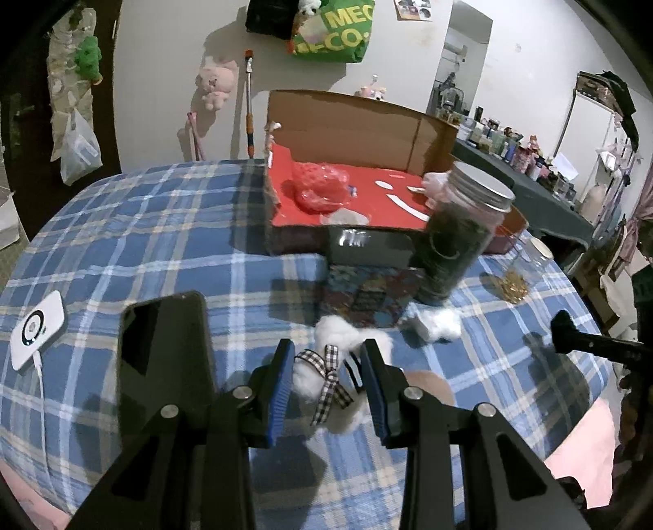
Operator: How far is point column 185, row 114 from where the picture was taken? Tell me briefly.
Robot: It's 0.916 m away.
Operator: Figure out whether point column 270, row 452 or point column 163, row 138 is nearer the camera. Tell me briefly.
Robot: Going with point column 270, row 452.
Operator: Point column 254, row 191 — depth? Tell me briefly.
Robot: 0.324 m.
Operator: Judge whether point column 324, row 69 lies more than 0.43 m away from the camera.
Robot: Yes.
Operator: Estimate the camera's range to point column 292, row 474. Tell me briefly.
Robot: 0.115 m.
